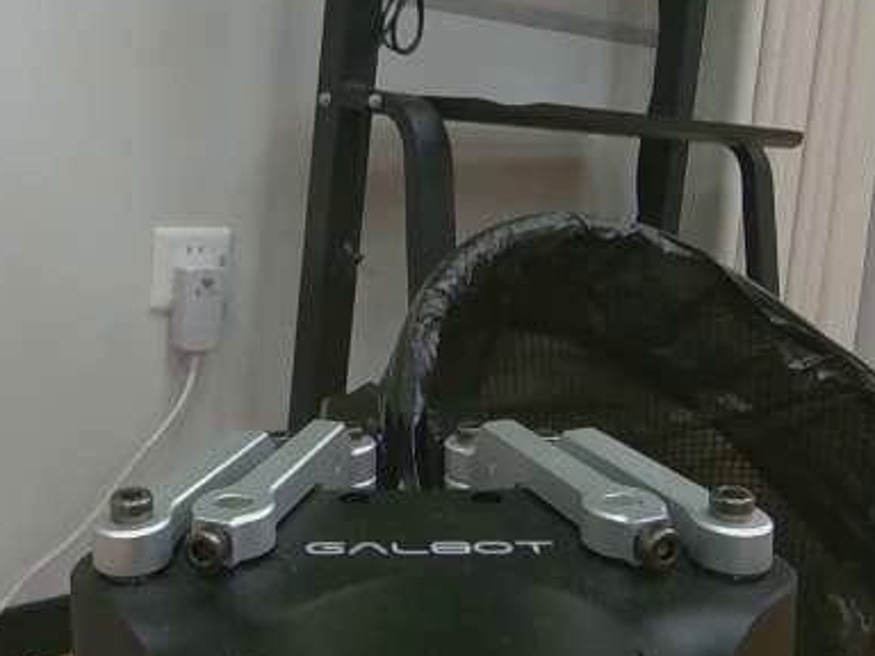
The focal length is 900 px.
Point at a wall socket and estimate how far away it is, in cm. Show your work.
Position in the image: (192, 249)
Edges: (151, 268), (229, 268)
Size in pixels = 229 - 151 = 78 px
Real size ~ 8.0 cm
Distance = focal length * real size / size in pixels = 900 * 8.0 / 78 = 92.3 cm
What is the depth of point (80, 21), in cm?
82.2
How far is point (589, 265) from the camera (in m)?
0.292
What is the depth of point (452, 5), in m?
1.062
